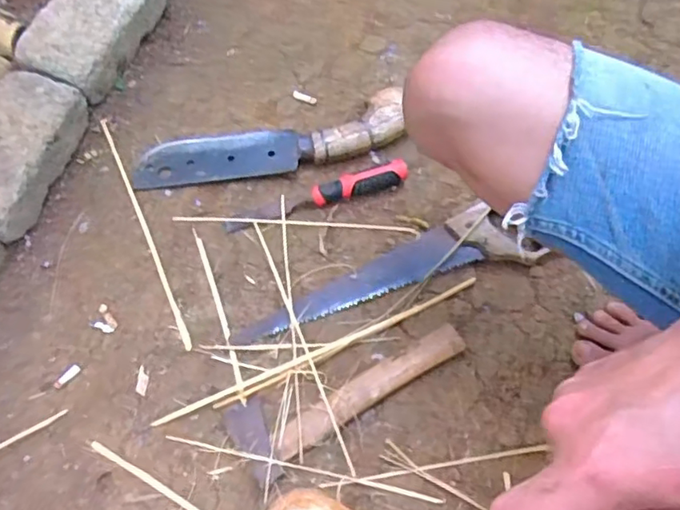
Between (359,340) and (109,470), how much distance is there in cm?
30.6

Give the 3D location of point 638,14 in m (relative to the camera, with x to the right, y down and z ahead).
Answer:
(0.434, -0.349, 0.871)

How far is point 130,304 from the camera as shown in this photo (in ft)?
2.36

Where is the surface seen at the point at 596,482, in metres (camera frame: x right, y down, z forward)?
(0.101, 0.089, 0.235)

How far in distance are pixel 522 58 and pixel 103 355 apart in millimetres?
546

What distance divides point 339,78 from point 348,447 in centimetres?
49.5

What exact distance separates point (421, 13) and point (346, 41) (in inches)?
4.83

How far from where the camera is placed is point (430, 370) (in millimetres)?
667

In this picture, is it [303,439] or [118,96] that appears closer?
[303,439]

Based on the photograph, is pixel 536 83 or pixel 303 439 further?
pixel 303 439

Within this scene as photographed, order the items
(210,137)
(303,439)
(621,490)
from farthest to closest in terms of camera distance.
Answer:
(210,137) > (303,439) > (621,490)

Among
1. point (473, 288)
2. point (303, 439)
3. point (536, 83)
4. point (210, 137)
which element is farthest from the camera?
point (210, 137)

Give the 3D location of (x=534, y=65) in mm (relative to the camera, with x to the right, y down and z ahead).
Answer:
(141, -139, 437)

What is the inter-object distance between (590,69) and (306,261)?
40.3 cm

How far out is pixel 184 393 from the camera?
0.67 metres

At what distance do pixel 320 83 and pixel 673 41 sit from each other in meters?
0.51

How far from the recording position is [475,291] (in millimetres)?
712

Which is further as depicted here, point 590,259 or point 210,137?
point 210,137

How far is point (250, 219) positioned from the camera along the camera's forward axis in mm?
744

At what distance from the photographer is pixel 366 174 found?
0.74 meters

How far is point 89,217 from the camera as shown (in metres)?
0.76

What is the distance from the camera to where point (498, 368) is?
0.68 meters

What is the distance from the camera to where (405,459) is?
25.32 inches
